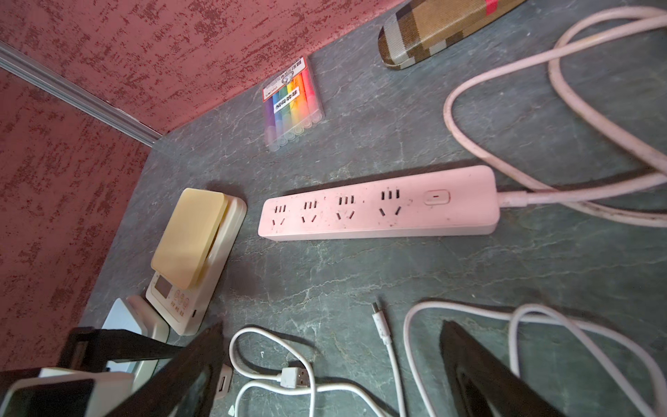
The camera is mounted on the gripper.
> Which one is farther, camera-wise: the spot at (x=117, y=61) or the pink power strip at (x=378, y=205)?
spot at (x=117, y=61)
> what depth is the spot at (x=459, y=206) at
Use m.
0.171
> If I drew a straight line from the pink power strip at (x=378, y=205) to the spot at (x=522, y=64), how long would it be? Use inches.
6.5
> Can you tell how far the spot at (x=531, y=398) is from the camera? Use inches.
2.4
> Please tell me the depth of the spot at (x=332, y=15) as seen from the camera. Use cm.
37.5
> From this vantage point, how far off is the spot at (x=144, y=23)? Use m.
0.412
